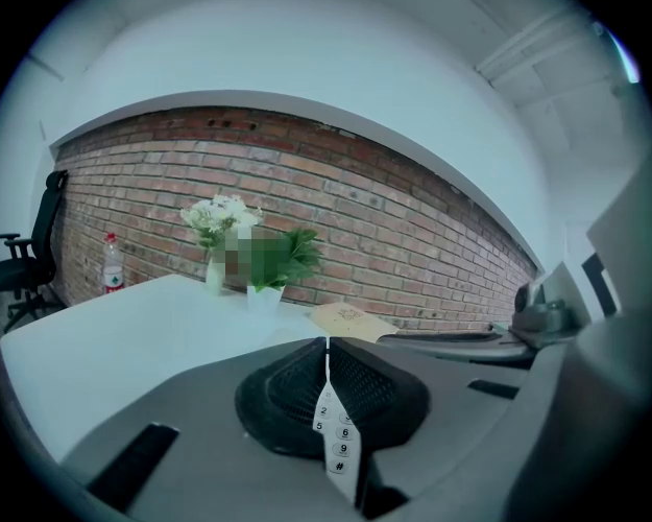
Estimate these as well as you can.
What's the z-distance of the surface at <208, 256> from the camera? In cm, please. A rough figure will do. 50 cm
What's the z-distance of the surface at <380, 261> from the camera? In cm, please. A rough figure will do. 62 cm
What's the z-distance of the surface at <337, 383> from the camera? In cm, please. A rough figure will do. 10 cm
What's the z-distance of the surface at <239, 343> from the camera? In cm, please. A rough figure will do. 28 cm
